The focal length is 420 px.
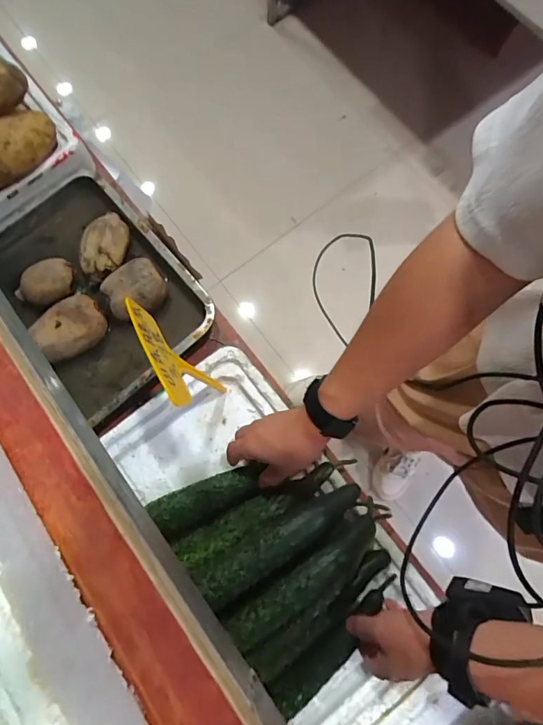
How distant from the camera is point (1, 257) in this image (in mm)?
582

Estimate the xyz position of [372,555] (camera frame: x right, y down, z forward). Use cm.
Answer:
(12.1, 23.1, 53.8)

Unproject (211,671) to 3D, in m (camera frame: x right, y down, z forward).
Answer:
(-0.028, 0.140, 0.202)

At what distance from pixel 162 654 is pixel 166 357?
0.25 metres

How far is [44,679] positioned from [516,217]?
33.8 centimetres

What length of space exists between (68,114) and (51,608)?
33.86 inches

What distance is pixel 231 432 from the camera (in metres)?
0.58

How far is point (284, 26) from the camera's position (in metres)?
1.62

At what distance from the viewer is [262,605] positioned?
45.9 centimetres

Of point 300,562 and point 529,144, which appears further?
point 300,562

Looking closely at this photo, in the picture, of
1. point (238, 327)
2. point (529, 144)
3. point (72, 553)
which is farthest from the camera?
point (238, 327)

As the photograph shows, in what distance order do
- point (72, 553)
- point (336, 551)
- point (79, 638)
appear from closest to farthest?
point (79, 638)
point (72, 553)
point (336, 551)

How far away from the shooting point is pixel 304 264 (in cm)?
147.4

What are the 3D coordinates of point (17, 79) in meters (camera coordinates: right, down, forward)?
(-0.339, -0.378, 0.521)

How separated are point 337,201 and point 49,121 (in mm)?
1073

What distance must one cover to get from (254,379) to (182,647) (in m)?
0.39

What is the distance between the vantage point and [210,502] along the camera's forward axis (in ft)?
1.69

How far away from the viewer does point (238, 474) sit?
54.5 centimetres

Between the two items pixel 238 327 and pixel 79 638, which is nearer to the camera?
pixel 79 638

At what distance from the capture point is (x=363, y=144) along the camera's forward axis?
1.60 metres

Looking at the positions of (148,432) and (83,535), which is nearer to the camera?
(83,535)

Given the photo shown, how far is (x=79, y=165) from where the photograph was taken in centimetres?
61.3

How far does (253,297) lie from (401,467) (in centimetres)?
70.7
